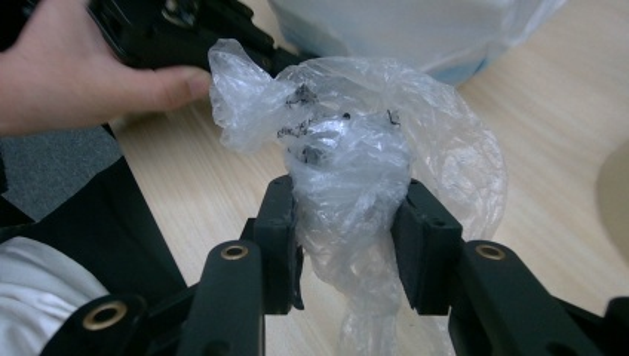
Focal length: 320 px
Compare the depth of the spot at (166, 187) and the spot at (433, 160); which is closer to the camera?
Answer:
Of the spot at (166, 187) and the spot at (433, 160), the shallower in depth is the spot at (433, 160).
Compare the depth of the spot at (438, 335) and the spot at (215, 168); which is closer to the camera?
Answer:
Of the spot at (438, 335) and the spot at (215, 168), the shallower in depth is the spot at (438, 335).
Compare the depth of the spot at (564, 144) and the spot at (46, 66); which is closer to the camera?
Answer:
Of the spot at (564, 144) and the spot at (46, 66), the shallower in depth is the spot at (46, 66).
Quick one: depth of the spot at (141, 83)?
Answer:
From where the picture was taken, the spot at (141, 83) is about 175 mm away.
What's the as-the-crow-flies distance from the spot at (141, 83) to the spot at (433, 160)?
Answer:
The spot at (141, 83) and the spot at (433, 160) are 156 mm apart.
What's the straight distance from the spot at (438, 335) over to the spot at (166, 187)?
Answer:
The spot at (438, 335) and the spot at (166, 187) are 200 mm apart.
